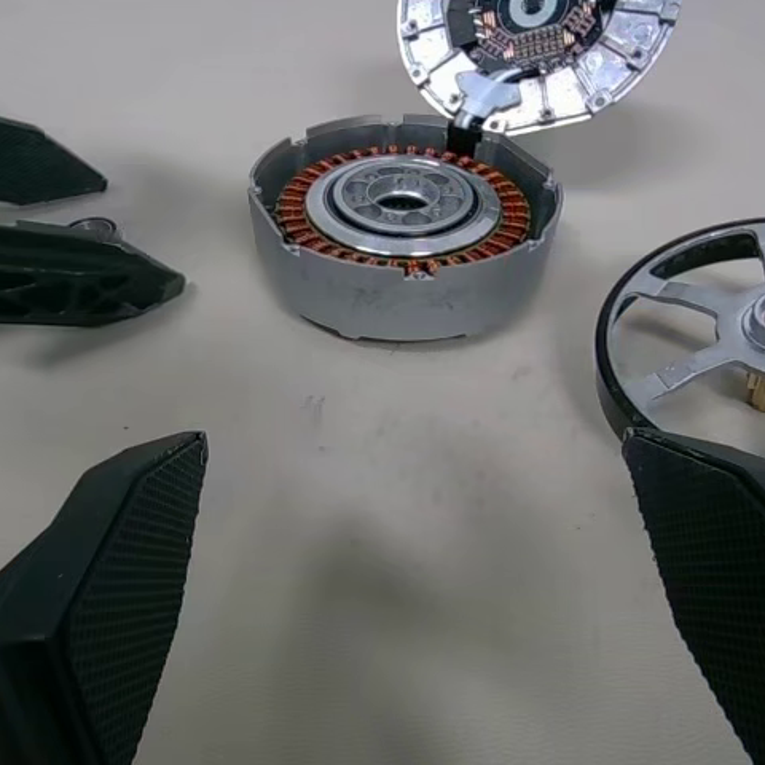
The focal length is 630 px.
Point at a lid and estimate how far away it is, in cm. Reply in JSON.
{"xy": [512, 67], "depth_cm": 21.3}
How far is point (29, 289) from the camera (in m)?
0.172
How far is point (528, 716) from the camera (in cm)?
11.6
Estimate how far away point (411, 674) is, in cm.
12.2
